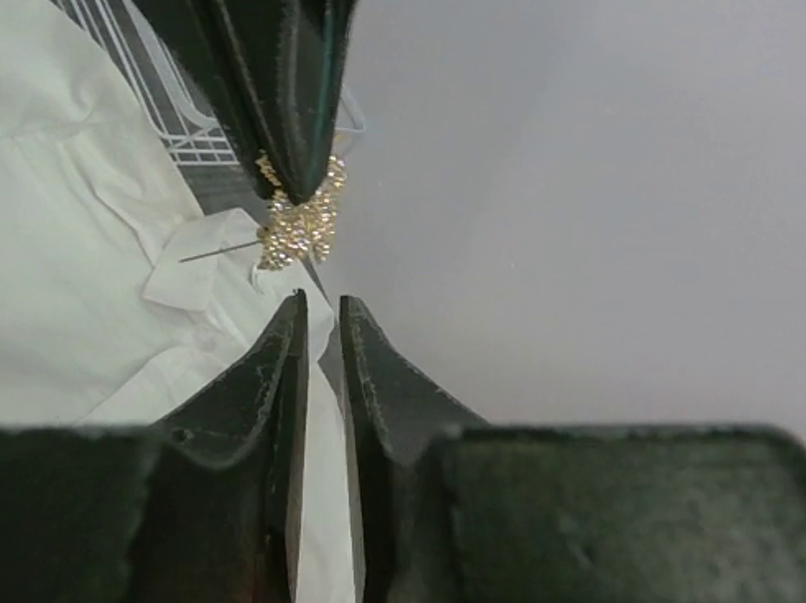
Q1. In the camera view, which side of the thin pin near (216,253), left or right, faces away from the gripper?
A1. left

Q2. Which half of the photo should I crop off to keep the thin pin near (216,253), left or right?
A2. right

